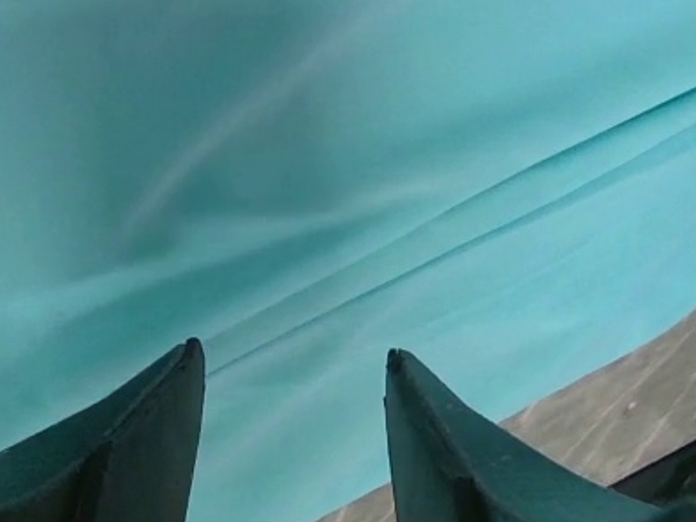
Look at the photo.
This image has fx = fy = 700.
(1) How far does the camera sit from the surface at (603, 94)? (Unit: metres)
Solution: 0.221
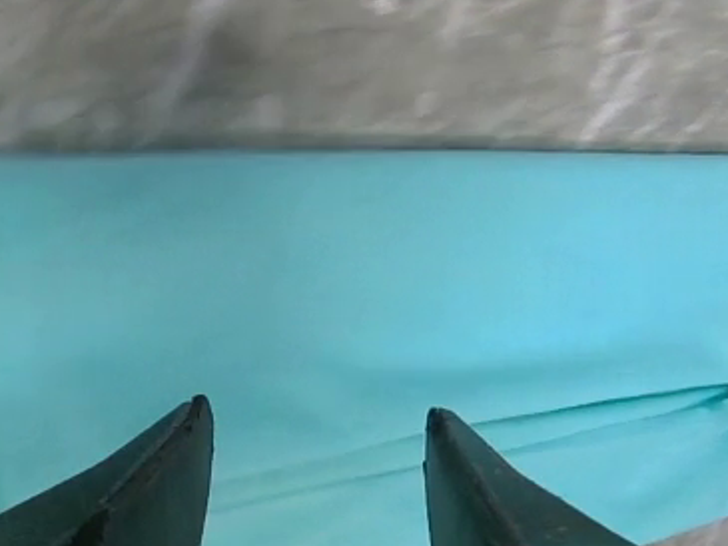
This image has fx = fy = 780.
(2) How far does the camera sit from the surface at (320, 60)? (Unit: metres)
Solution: 0.227
